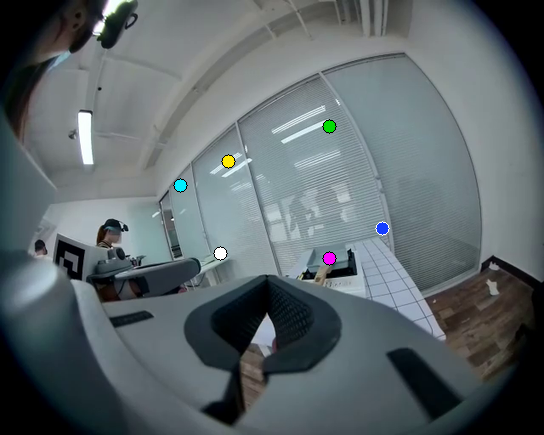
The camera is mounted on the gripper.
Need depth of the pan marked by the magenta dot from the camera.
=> 516 millimeters
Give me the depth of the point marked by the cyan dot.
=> 1987 millimeters
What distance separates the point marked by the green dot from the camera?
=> 878 millimeters
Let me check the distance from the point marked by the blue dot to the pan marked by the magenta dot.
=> 657 millimeters
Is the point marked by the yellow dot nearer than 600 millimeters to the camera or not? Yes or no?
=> no
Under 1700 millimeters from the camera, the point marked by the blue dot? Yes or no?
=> yes
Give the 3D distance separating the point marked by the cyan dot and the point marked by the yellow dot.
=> 1250 millimeters
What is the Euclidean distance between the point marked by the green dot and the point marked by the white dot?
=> 1905 millimeters
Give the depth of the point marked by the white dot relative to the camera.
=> 1673 millimeters
